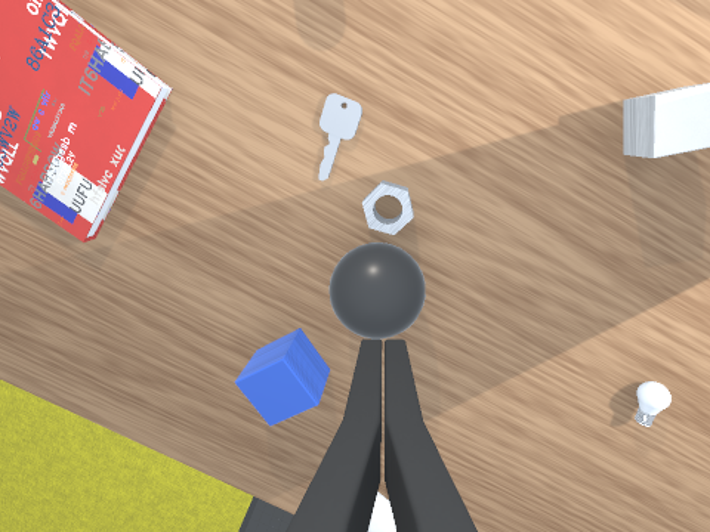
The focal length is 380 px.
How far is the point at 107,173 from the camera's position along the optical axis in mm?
283

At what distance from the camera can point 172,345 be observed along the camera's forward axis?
1.129 ft

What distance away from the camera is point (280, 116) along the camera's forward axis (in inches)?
10.36

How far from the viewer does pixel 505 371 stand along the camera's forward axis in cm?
30.7

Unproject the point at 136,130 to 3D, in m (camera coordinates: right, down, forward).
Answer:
(-0.149, -0.093, 0.269)

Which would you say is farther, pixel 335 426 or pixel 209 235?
pixel 335 426

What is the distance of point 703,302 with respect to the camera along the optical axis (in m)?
0.264

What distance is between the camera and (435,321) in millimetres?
300

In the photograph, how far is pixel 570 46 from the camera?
0.224 meters

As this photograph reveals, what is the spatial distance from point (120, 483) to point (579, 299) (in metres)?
2.259

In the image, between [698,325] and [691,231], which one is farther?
[698,325]

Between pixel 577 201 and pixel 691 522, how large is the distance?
0.335m

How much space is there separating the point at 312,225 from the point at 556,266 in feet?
0.606

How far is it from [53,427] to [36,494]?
493mm

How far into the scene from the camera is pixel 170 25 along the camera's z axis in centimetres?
25.4

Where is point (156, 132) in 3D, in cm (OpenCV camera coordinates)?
(-14.2, -9.7, 28.0)

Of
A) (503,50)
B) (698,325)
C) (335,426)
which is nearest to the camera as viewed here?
(503,50)
